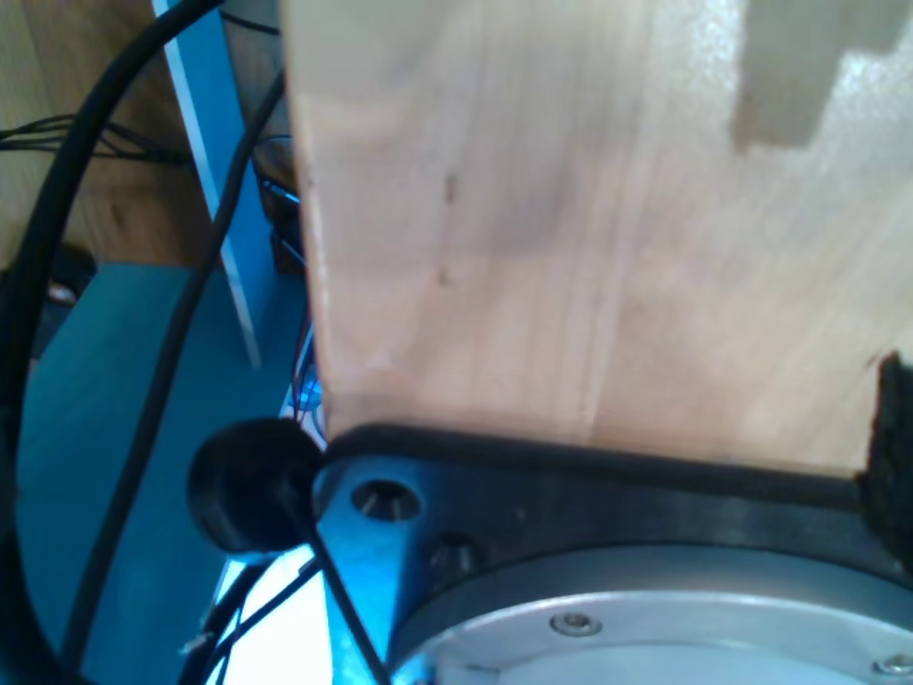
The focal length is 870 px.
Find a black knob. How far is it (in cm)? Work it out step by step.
Pixel: (248, 484)
Opposite edges: (253, 418), (253, 552)
Span in pixels = 552 - 418 = 134 px
Actual span ≈ 2.5 cm
Depth = focal length · actual span / span in pixels = 870 · 2.5 / 134 = 16.2 cm
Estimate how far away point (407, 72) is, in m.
0.102
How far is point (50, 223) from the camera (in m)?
0.287
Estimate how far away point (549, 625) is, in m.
0.148
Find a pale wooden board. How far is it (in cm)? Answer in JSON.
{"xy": [571, 214], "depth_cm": 11.2}
